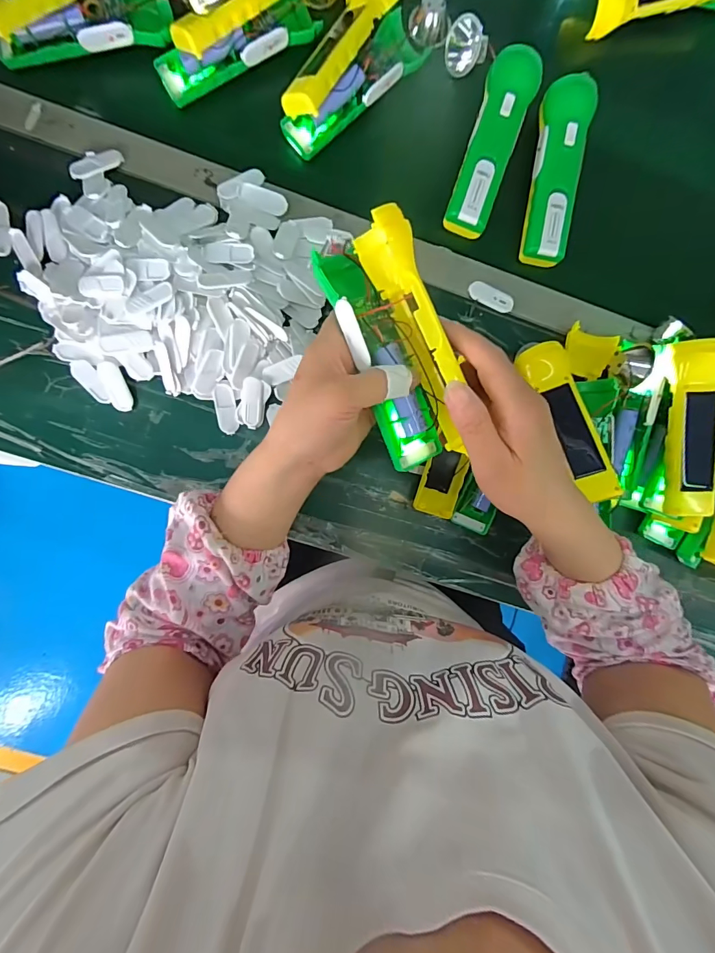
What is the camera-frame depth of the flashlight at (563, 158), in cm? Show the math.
Opposite edges: (576, 73), (534, 266)
Actual span across the line of sight ≈ 20.0 cm
Span in the image = √((576 - 534)² + (266 - 73)²) = 198 px
Focal length ≈ 420 px
Depth = focal length · actual span / span in the image = 420 · 20.0 / 198 = 42.4 cm
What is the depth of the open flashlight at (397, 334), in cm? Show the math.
Opposite edges: (375, 208), (462, 455)
Actual span across the line of sight ≈ 18.3 cm
Span in the image = √((462 - 375)² + (455 - 208)²) = 262 px
Depth = focal length · actual span / span in the image = 420 · 18.3 / 262 = 29.3 cm
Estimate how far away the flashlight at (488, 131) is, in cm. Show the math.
Opposite edges: (525, 44), (461, 236)
Actual span across the line of sight ≈ 20.4 cm
Span in the image = √((525 - 461)² + (236 - 44)²) = 202 px
Depth = focal length · actual span / span in the image = 420 · 20.4 / 202 = 42.4 cm
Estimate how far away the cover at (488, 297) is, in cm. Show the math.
Opposite edges: (468, 286), (513, 308)
Actual span across the line of sight ≈ 5.2 cm
Span in the image = √((513 - 468)² + (308 - 286)²) = 50 px
Depth = focal length · actual span / span in the image = 420 · 5.2 / 50 = 43.7 cm
